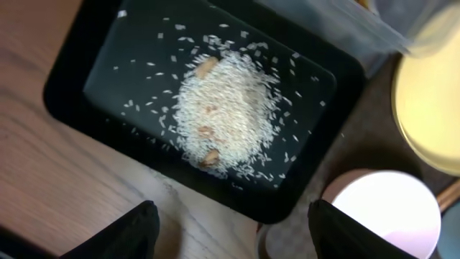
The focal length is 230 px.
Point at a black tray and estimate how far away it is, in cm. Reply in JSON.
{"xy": [90, 88], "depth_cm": 25.7}
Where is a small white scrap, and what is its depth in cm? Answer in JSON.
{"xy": [122, 13], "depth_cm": 24.7}
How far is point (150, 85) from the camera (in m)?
0.257
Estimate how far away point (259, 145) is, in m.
0.268
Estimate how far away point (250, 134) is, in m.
0.261
